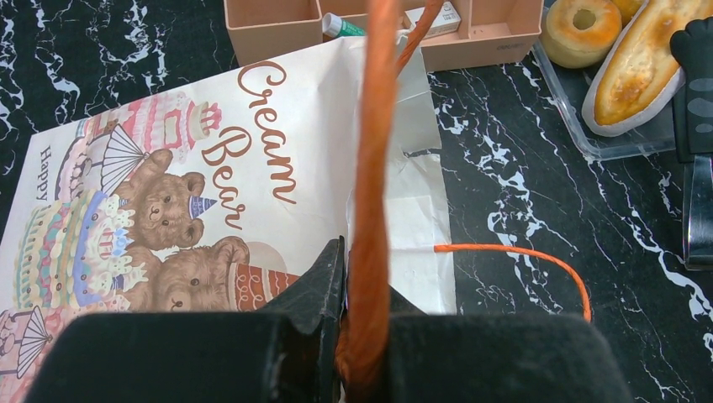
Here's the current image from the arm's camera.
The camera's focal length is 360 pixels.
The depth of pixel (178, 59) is 0.406 m.
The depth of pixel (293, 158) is 0.184 m.
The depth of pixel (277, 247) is 0.175 m.
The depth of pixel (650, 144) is 0.394 m.
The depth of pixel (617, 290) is 0.336 m.
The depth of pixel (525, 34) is 0.390 m.
